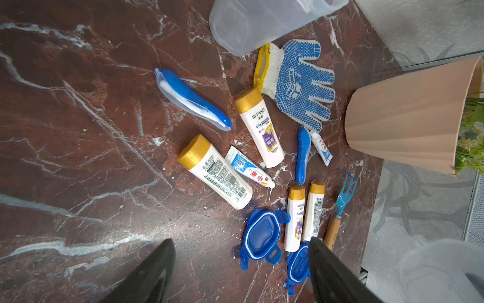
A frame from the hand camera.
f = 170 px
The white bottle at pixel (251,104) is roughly 3.7 centimeters across.
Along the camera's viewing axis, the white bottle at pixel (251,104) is 24.1 centimeters out.
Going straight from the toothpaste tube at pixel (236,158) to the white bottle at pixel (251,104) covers 7.7 centimeters.
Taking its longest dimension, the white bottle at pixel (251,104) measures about 11.9 centimeters.
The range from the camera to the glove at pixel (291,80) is 29.6 centimeters.
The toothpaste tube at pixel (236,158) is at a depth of 25.9 centimeters.
